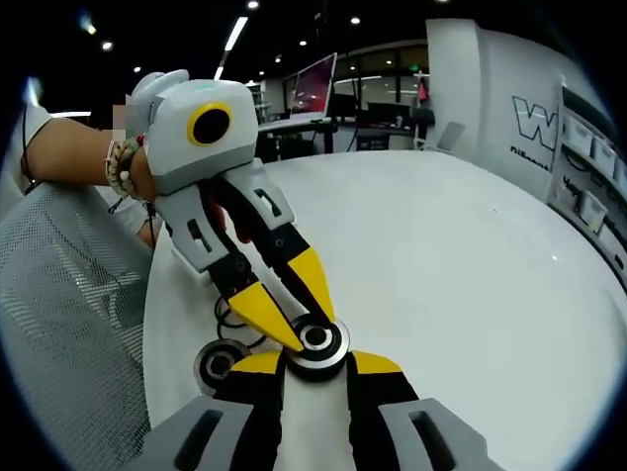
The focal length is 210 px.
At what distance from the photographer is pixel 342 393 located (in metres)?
0.10

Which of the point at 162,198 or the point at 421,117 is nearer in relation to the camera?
the point at 162,198

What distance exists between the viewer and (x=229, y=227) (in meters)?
0.27

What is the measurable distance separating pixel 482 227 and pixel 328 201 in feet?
0.87

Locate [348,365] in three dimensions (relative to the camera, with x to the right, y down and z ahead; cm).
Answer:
(2.1, 7.6, 10.4)

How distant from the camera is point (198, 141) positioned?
94 mm

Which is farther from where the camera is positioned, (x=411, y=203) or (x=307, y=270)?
(x=411, y=203)

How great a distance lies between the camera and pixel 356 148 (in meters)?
1.88

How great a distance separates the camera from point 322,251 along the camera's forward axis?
219 millimetres

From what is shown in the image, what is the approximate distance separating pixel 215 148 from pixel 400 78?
11.932ft

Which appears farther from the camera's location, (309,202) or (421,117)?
(421,117)

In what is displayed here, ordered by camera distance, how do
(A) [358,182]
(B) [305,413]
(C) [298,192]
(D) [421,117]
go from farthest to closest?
1. (D) [421,117]
2. (A) [358,182]
3. (C) [298,192]
4. (B) [305,413]

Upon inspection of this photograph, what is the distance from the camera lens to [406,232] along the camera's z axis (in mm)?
249

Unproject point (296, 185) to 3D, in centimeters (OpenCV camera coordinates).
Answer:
(-3.3, -9.6, 39.1)

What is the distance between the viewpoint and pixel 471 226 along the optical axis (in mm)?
265

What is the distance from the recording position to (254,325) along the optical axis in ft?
0.34

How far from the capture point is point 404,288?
0.17 metres

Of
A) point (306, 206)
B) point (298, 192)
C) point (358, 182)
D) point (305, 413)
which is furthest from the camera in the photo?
point (358, 182)

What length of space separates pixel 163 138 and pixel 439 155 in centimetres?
104.8

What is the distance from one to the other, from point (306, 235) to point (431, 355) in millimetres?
182

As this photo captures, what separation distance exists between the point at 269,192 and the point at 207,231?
0.05 meters

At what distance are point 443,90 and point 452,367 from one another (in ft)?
8.49

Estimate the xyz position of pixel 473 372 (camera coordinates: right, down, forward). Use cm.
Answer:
(11.8, 9.8, 9.4)
